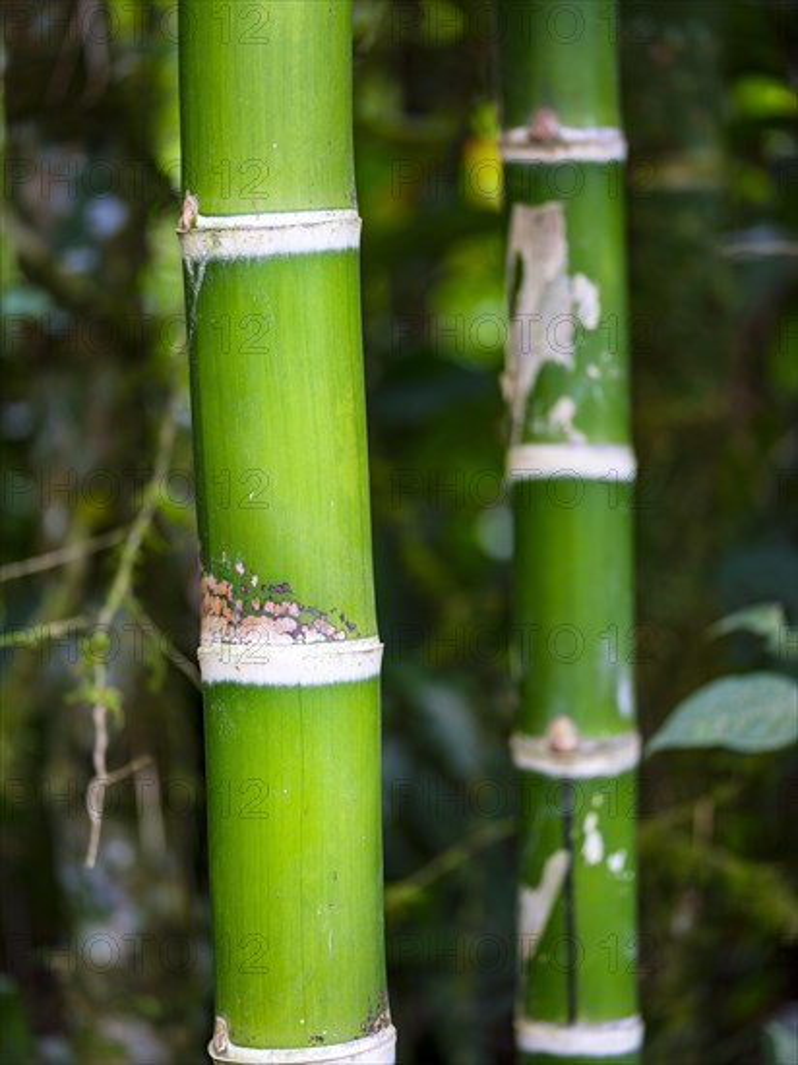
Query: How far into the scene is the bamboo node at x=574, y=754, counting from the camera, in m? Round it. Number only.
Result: 1.4
